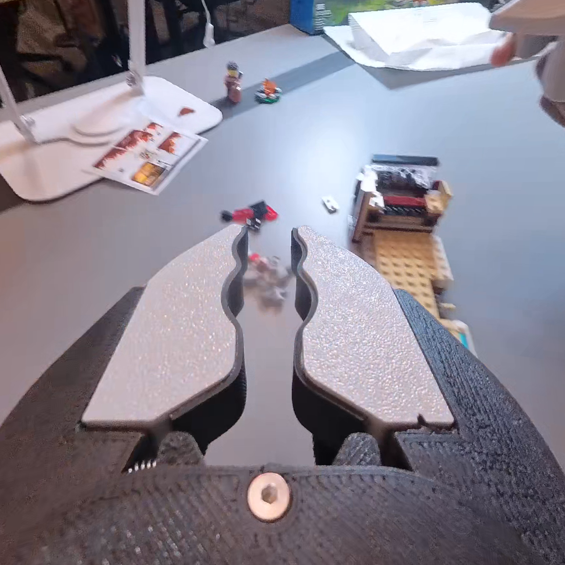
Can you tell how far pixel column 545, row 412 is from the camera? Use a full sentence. The distance from the camera to pixel column 545, row 412 is 8.4 inches.
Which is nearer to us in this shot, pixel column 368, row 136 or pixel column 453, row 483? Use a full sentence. Of pixel column 368, row 136 and pixel column 453, row 483, the camera is closer to pixel column 453, row 483.
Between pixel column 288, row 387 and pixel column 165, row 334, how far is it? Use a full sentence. Pixel column 165, row 334 and pixel column 288, row 387 are 5.8 inches apart.
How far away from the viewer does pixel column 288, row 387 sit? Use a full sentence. The distance from the camera to pixel column 288, row 387 is 8.5 inches.
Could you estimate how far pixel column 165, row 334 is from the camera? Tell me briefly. The depth of pixel column 165, row 334 is 3.2 inches.
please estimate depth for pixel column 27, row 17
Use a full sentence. The camera's distance to pixel column 27, row 17 comes out to 101.2 inches.
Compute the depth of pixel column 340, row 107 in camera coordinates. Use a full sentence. In camera coordinates, pixel column 340, row 107 has a depth of 16.4 inches.
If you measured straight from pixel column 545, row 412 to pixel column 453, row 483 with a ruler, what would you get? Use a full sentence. As the crow flies, pixel column 545, row 412 to pixel column 453, row 483 is 7.9 inches.
